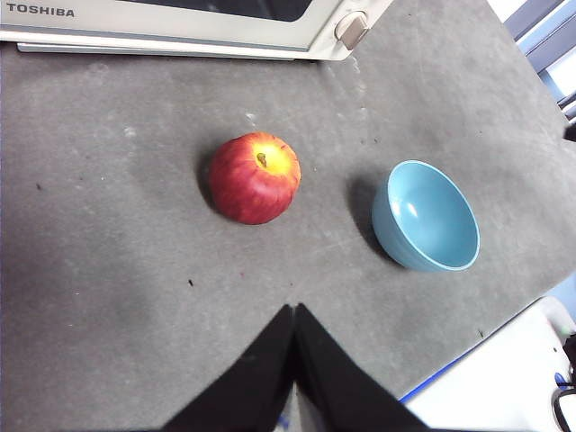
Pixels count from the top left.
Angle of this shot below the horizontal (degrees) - 50 deg
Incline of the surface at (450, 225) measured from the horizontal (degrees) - 73 deg
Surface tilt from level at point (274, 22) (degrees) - 89 deg
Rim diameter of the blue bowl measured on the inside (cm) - 12.0 cm
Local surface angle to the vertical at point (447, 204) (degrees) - 17 deg
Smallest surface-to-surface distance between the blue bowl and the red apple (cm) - 9.7 cm
